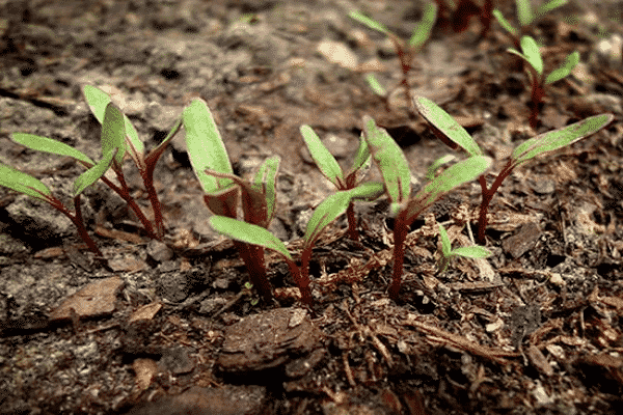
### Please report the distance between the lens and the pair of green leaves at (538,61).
about 197 mm

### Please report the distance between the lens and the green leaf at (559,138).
about 160 mm

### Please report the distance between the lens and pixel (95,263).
about 181 mm

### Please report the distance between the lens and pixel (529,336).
about 159 mm

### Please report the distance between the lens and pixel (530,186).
about 199 mm

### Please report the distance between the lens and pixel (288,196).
about 205 mm

